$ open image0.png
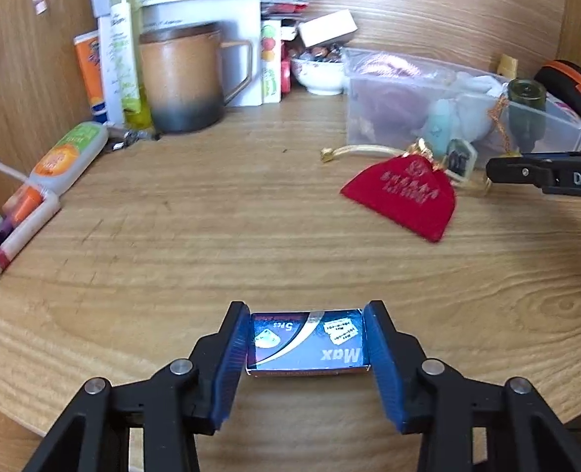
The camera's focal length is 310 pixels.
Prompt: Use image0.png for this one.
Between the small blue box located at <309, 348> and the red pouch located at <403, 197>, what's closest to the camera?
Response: The small blue box.

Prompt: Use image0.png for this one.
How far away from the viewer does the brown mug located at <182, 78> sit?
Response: Approx. 258 mm.

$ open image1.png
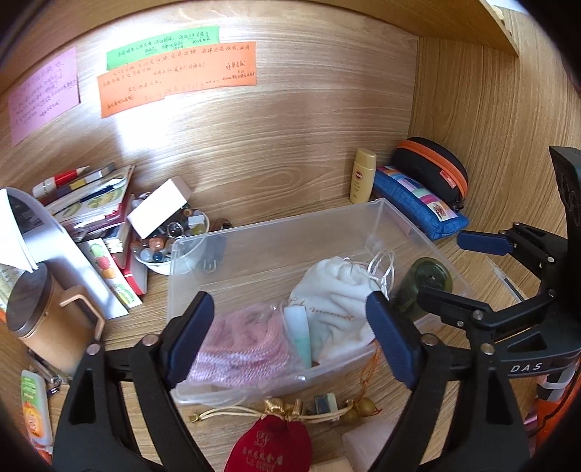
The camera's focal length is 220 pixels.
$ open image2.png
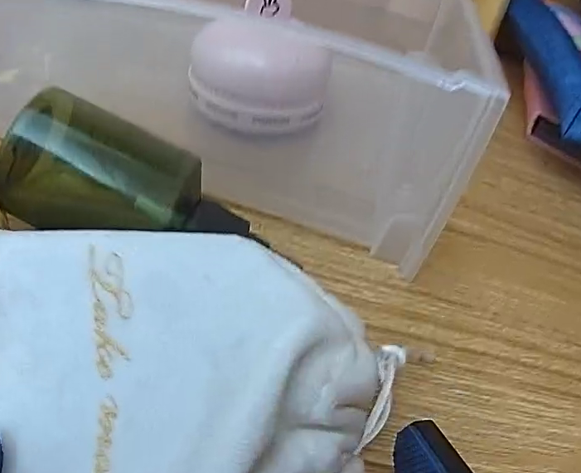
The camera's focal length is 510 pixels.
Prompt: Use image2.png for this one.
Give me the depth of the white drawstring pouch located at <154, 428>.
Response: Approx. 89 mm.

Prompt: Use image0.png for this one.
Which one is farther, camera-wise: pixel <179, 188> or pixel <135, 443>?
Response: Pixel <179, 188>.

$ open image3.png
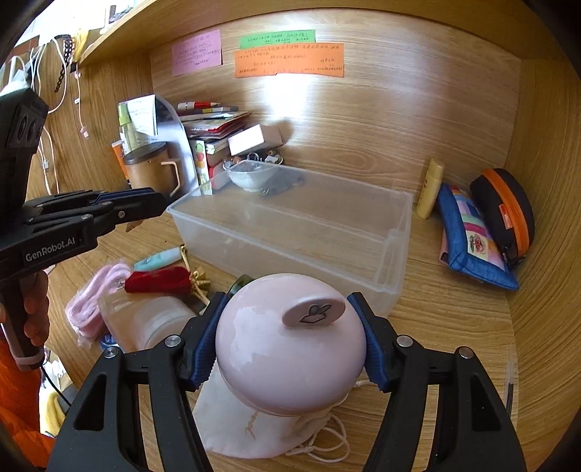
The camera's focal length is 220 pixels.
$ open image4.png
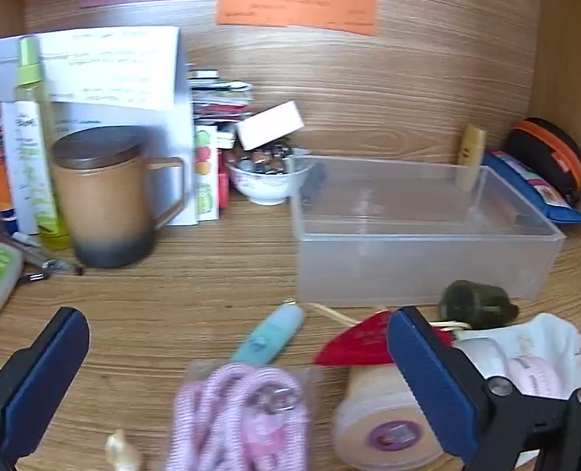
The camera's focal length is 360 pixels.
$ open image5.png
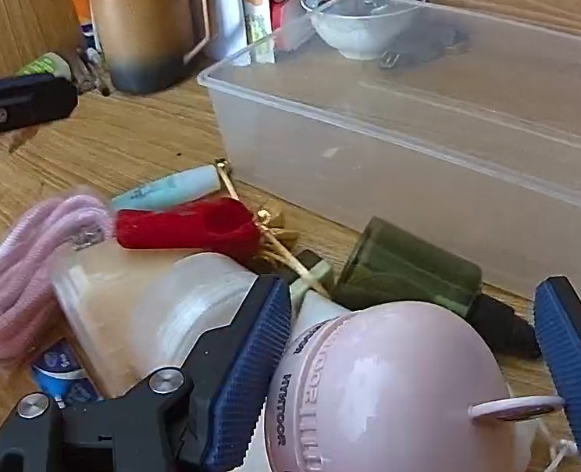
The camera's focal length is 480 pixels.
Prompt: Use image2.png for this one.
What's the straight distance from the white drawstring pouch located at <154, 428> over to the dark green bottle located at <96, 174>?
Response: Approx. 73 mm.

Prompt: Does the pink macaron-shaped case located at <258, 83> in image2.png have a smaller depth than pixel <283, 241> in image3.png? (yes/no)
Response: Yes.

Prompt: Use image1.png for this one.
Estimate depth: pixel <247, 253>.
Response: Approx. 254 mm.

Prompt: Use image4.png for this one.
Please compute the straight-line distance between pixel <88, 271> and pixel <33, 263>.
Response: Approx. 59 mm.

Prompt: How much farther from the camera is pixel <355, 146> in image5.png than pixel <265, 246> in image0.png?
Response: 36 mm.

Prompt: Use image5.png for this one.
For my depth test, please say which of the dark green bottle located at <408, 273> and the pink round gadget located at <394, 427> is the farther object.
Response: The dark green bottle.

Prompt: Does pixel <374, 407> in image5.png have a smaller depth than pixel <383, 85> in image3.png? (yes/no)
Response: Yes.

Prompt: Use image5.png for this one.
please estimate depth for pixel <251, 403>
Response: Approx. 93 mm.

